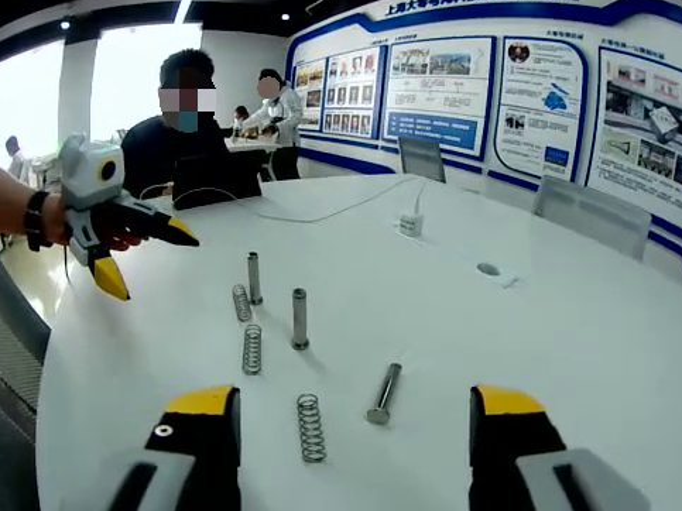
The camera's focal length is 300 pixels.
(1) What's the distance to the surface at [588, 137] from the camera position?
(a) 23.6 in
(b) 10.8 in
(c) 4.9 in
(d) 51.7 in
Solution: (d) 51.7 in
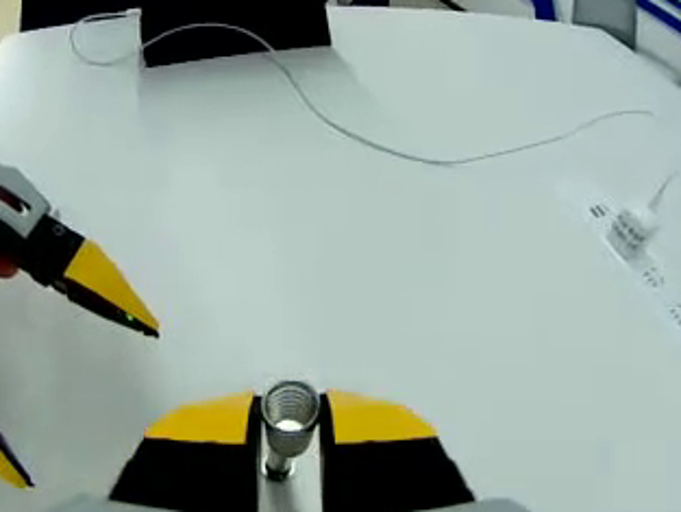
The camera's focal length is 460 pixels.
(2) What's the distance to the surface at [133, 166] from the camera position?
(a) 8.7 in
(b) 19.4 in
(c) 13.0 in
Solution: (c) 13.0 in
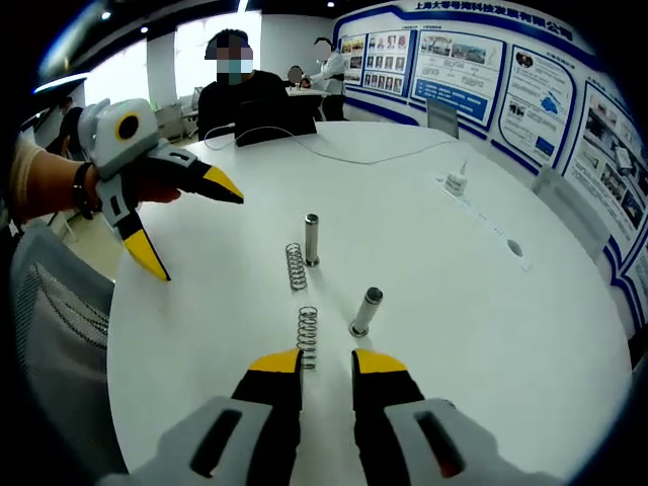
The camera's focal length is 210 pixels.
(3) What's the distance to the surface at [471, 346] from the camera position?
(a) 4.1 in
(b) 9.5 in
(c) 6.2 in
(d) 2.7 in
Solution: (c) 6.2 in
